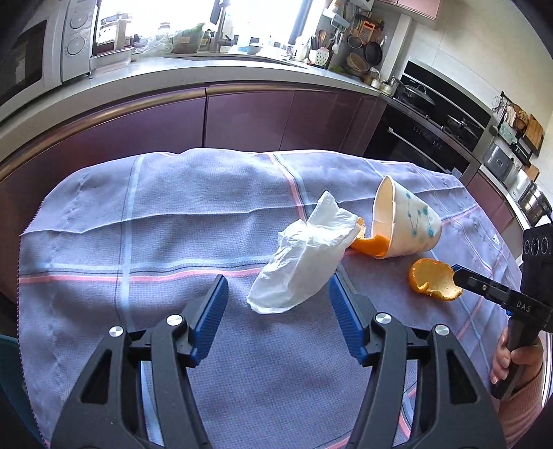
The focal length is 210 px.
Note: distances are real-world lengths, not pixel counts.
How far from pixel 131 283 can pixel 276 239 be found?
4.82 inches

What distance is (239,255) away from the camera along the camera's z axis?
16.2cm

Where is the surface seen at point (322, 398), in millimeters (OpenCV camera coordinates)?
(29, 114, 102)

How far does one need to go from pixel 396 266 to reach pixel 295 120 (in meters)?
0.686

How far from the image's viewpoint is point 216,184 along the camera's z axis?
7.71 inches

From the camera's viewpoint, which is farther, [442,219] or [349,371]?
[442,219]

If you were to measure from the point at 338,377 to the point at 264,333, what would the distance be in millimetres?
61

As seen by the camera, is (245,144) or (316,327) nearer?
(316,327)

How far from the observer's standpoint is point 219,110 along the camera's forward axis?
1.499 ft

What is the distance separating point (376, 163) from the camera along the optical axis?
1.111 feet

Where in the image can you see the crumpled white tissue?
(304, 256)

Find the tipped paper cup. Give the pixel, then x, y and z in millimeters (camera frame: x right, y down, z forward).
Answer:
[406, 221], at (126, -2, 183)

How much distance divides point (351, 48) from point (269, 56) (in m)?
1.019

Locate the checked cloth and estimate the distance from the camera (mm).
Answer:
[173, 214], 159 mm

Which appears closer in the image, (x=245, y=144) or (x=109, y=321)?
(x=109, y=321)

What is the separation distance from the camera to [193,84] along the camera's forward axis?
359 millimetres

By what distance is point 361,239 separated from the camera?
0.182m

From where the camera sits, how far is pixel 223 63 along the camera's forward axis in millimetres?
406

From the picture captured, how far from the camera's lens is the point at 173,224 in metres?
0.155

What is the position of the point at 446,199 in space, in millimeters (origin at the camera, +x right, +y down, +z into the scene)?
(373, -54, 362)
